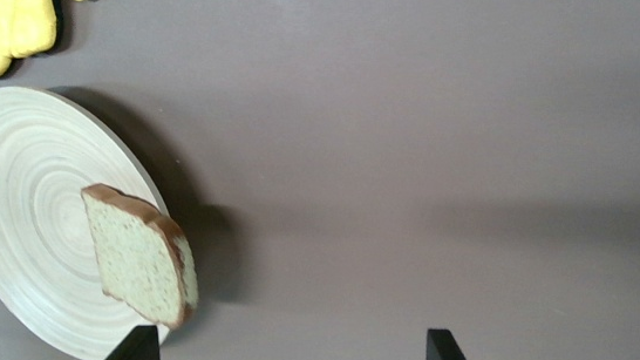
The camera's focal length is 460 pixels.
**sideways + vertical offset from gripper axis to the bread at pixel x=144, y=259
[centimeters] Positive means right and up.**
(-13.9, -3.7)

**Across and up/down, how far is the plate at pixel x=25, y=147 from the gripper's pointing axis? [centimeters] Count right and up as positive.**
(-28.5, 5.2)

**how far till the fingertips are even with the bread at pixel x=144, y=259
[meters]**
0.212

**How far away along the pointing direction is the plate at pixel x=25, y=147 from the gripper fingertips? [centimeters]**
29.2

